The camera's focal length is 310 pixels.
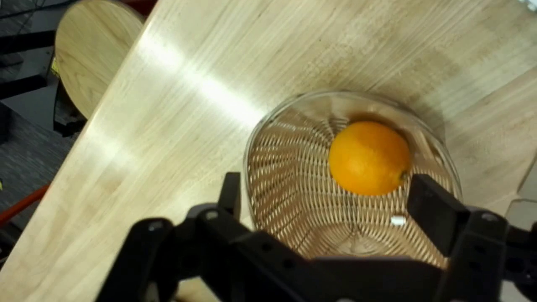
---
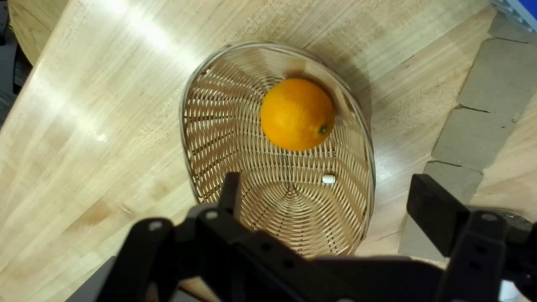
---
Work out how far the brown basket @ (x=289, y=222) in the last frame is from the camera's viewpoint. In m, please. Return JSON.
{"result_m": 0.320}
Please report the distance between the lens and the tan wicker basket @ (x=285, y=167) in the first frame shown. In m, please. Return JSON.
{"result_m": 0.273}
